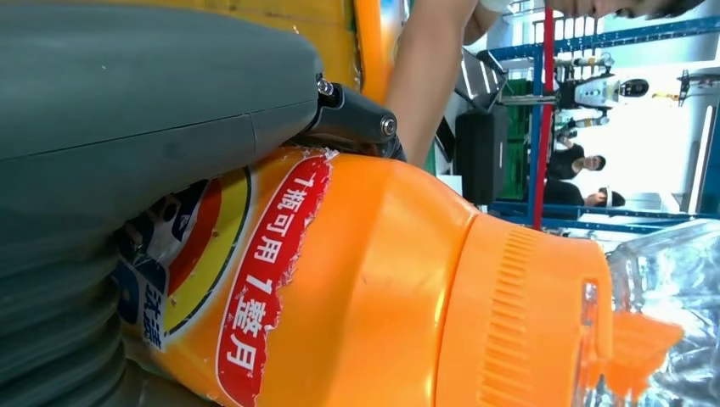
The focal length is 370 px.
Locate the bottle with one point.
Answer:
(382, 289)

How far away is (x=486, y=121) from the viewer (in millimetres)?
955

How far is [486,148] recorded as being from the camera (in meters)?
0.97
